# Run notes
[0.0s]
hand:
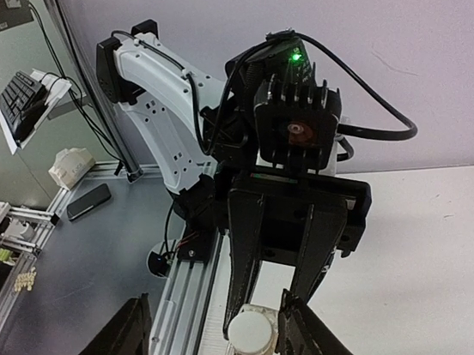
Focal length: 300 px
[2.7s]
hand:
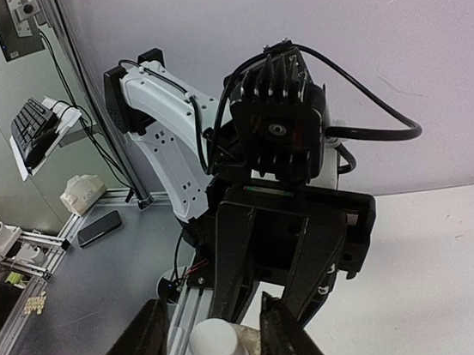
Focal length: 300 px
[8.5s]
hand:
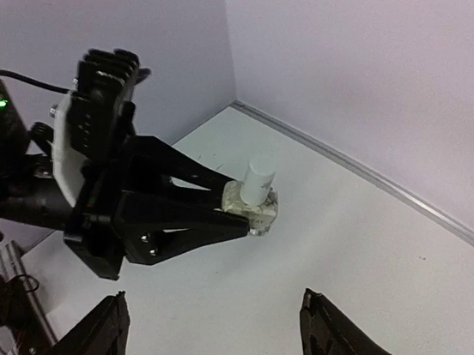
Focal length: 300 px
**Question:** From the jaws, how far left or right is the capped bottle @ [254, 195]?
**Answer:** 0.8 inches right

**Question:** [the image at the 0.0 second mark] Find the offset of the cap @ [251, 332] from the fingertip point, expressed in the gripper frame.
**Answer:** 0.4 inches right / 0.3 inches down / 0.2 inches back

